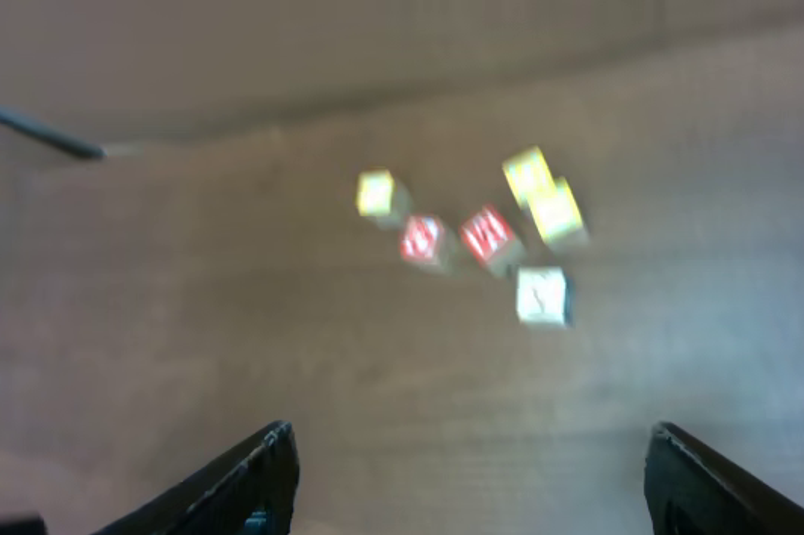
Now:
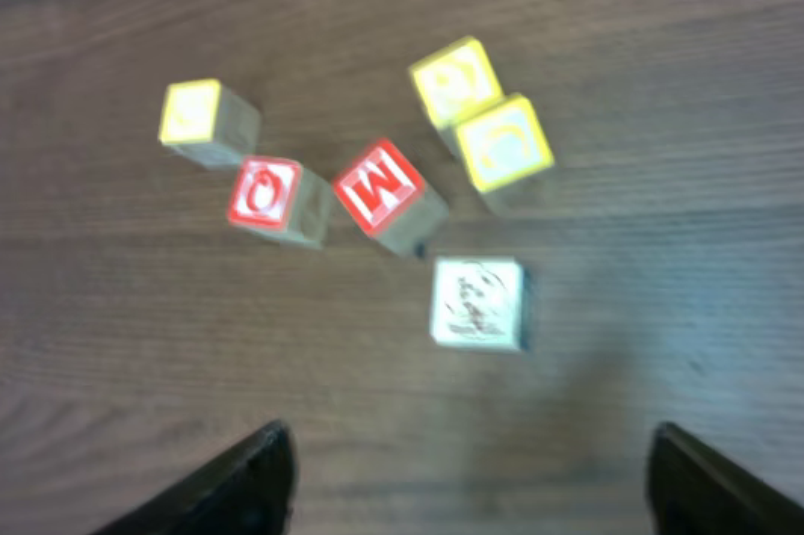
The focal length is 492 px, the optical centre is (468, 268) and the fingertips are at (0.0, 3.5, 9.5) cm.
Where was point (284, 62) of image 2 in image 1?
[425, 159]
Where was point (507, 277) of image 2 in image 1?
[557, 282]
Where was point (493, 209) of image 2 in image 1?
[551, 249]
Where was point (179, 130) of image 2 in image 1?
[370, 206]
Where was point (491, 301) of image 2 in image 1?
[548, 295]
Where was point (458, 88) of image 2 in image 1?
[528, 177]
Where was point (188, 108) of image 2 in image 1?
[375, 191]
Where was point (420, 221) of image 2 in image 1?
[509, 257]
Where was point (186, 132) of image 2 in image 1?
[375, 207]
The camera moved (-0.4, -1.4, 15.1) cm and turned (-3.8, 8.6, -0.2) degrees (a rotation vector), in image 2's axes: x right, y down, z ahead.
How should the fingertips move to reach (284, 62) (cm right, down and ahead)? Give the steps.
In image 1: (425, 159)
Lens distortion: small
Without the rotation = (425, 159) rotated by (3.8, -8.6, 0.2) degrees = (348, 121)
Shift in x = 348 − 284 = 64 px
Pixels from centre = 348 − 468 = -120 px
Depth = (focal length × move right − pixels from centre × move ahead) / shift = (492 × (-0.4) − (-120) × 15.1) / 64 = (-196.8 − (-1812)) / 64 = 1615.2 / 64 = 25.2 cm
Right of the camera = (x − centre x) × depth / focal length = (284 − 468) × 25.2 / 492 = -9.4 cm
Down from the camera = (y − centre y) × depth / focal length = (62 − 268) × 25.2 / 492 = -10.6 cm
Offset = (right, down, depth) − fingertips = (-9.4, -10.6, 25.2) − (0.0, 3.5, 9.5) = (-9.4, -14.1, 15.7) cm
Would closing now pinch that exact spot? no
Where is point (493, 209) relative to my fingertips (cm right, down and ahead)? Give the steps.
In image 1: (551, 249)
Lens distortion: small
Without the rotation = (551, 249) rotated by (3.8, -8.6, 0.2) degrees = (477, 217)
Shift in x = 477 − 493 = -16 px
Pixels from centre = 477 − 468 = 9 px
Depth = (focal length × move right − pixels from centre × move ahead) / shift = (492 × (-0.4) − 9 × 15.1) / (-16) = (-196.8 − 135.9) / (-16) = -332.7 / (-16) = 20.8 cm
Right of the camera = (x − centre x) × depth / focal length = (493 − 468) × 20.8 / 492 = 1.1 cm
Down from the camera = (y − centre y) × depth / focal length = (209 − 268) × 20.8 / 492 = -2.5 cm
Offset = (right, down, depth) − fingertips = (1.1, -2.5, 20.8) − (0.0, 3.5, 9.5) = (1.1, -6.0, 11.3) cm
Would closing now pinch that exact spot? no
